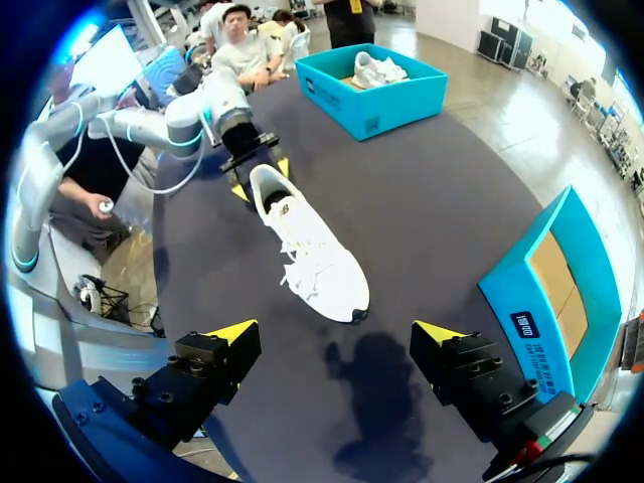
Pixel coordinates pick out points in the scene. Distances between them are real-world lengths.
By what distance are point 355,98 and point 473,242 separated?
372 millimetres

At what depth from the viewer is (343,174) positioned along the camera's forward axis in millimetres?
438

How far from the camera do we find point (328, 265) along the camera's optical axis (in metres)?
0.29

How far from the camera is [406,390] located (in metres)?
0.28

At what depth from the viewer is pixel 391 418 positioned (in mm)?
260

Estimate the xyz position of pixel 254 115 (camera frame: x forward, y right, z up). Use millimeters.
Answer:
(592, -286, 459)

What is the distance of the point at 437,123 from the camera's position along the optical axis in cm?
47.6

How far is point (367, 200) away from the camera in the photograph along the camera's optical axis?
0.41 metres

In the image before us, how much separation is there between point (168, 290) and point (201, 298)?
127 mm

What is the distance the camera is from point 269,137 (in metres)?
0.38

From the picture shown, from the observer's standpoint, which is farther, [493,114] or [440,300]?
[493,114]

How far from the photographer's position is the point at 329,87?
16.16 inches

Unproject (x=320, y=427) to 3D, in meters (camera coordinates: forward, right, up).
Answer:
(0.266, -0.027, -0.308)

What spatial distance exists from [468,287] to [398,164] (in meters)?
0.29

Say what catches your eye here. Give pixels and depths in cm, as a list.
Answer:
- shoe [307,244]: 29.9 cm

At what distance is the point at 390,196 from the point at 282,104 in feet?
1.72

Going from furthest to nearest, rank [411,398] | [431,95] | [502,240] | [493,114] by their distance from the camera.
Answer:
[493,114] > [431,95] > [502,240] > [411,398]

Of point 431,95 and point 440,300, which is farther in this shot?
point 431,95
